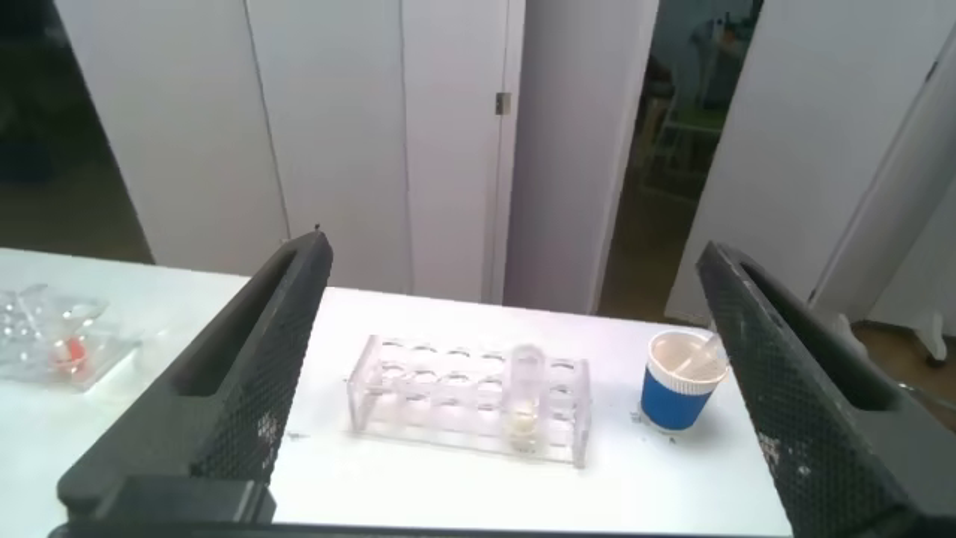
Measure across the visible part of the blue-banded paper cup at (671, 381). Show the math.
True size ≈ 10.5 cm
Opposite edges: (648, 418), (702, 336)
Size in pixels = √((702 − 648)² + (418 − 336)²) = 98 px
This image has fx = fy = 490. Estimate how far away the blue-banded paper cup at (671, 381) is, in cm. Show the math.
Distance = focal length × true size / size in pixels = 490 × 10.5 / 98 = 52.5 cm
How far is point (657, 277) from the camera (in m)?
2.057
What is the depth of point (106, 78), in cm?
120.5
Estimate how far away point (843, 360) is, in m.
0.083
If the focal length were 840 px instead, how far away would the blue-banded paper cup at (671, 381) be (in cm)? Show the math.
Distance = focal length × true size / size in pixels = 840 × 10.5 / 98 = 90.0 cm
